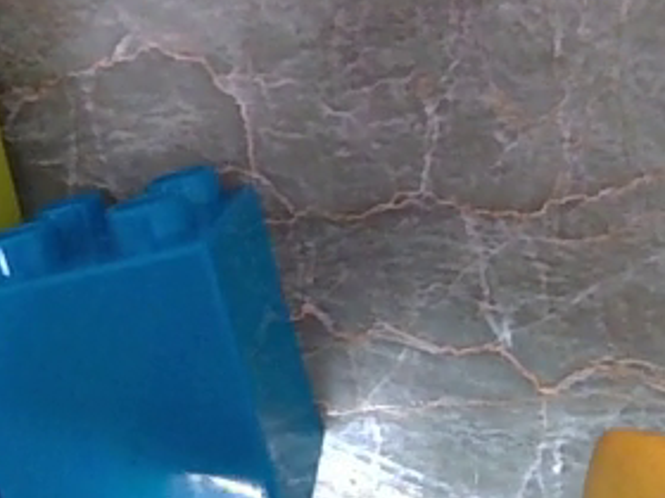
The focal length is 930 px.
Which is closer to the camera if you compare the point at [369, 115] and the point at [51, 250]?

the point at [51, 250]

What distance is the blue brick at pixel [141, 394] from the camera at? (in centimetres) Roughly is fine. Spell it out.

ten centimetres

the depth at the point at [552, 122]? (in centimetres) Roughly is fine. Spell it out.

twelve centimetres

